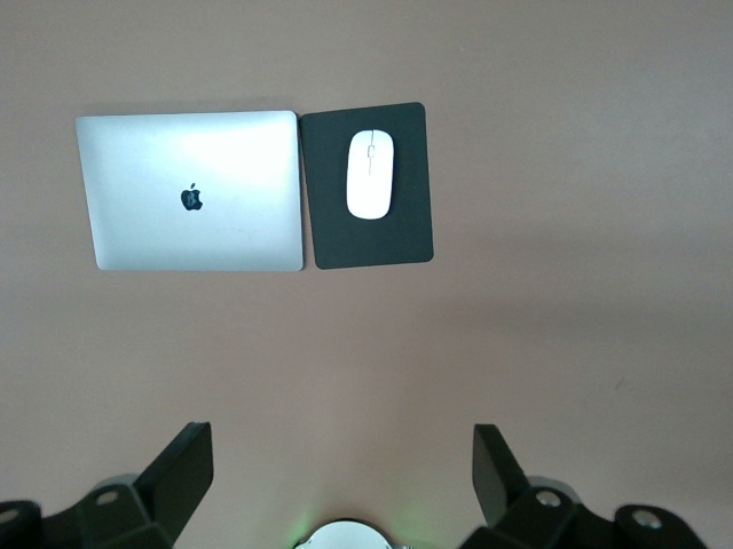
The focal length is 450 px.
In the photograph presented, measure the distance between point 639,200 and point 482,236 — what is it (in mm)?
206

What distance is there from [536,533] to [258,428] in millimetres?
654

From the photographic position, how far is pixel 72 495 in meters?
0.74

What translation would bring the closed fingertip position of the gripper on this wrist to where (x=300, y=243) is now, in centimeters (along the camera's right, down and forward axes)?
(-8.5, -11.2, 44.4)

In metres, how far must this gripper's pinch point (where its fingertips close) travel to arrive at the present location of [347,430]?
0.54

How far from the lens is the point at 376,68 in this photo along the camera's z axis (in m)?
0.56

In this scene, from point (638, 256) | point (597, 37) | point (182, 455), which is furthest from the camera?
point (638, 256)

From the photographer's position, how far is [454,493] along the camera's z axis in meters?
0.69

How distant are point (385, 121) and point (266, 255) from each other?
0.789 ft

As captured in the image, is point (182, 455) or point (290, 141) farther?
point (290, 141)

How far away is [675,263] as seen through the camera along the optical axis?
0.59 metres

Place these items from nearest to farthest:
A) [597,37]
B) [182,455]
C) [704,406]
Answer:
[182,455] < [597,37] < [704,406]

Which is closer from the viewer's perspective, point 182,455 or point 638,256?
point 182,455

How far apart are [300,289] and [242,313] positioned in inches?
3.74

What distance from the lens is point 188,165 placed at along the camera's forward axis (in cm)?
59.6

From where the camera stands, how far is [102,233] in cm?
63.0

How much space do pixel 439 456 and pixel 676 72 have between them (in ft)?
1.99

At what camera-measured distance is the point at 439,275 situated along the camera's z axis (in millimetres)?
614

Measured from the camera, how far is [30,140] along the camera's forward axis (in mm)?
610

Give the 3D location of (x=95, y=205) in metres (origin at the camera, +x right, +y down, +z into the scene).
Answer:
(-0.387, -0.105, 0.620)

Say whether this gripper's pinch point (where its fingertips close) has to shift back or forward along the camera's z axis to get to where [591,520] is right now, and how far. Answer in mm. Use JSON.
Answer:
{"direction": "back", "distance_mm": 60}

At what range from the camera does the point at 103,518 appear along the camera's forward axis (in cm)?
9.6

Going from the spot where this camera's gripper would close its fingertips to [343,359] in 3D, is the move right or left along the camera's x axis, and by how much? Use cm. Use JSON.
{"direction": "left", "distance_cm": 2.9}

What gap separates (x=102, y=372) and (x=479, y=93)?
681 mm

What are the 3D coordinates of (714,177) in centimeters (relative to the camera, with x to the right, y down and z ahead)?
(44.0, -13.0, 56.2)

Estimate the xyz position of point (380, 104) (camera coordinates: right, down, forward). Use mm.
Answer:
(14, -225, 570)

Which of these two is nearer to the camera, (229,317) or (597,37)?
(597,37)
